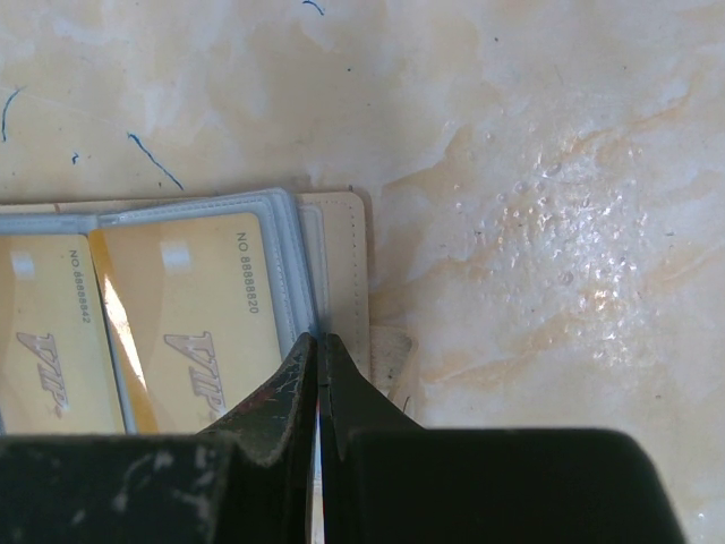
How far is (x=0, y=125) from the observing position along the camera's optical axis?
0.510 feet

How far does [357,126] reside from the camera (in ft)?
0.454

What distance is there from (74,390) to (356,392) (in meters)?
0.122

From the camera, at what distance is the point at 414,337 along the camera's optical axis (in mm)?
151

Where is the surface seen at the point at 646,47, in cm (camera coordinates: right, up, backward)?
(6.9, 5.5, -12.3)

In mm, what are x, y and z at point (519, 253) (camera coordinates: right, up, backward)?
(44, 5, -140)

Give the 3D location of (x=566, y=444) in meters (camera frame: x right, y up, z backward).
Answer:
(0.014, -0.012, -0.034)

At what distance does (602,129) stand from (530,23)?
0.033 metres

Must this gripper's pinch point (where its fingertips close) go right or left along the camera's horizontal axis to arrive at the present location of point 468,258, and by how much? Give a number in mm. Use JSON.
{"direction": "right", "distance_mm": 43}

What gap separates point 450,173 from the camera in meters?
0.138

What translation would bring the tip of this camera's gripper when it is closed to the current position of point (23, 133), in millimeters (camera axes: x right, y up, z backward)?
(-100, 68, -6)

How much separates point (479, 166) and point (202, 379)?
0.106 m

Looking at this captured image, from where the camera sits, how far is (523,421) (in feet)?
0.500

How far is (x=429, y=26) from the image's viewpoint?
0.129 m

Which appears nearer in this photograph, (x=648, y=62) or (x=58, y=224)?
(x=648, y=62)

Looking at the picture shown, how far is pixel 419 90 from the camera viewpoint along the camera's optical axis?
13.3 centimetres

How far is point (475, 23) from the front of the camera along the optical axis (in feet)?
0.418

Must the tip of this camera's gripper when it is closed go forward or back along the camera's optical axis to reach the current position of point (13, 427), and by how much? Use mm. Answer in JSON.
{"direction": "forward", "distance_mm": 28}

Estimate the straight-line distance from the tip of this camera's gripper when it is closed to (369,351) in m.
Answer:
0.016

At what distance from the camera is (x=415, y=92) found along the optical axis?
13.4 centimetres

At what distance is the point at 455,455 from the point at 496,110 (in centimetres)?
11.7

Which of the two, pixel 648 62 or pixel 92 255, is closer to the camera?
pixel 648 62

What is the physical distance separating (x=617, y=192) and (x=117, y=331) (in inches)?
6.06
